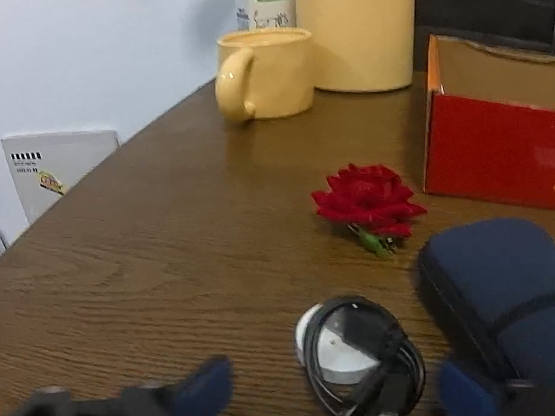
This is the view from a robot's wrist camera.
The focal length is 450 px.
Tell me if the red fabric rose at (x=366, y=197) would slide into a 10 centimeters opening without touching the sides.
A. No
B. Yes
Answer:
B
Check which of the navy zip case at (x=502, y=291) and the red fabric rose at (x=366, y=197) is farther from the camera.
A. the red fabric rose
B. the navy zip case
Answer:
A
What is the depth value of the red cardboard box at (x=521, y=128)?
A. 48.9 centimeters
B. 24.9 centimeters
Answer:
B
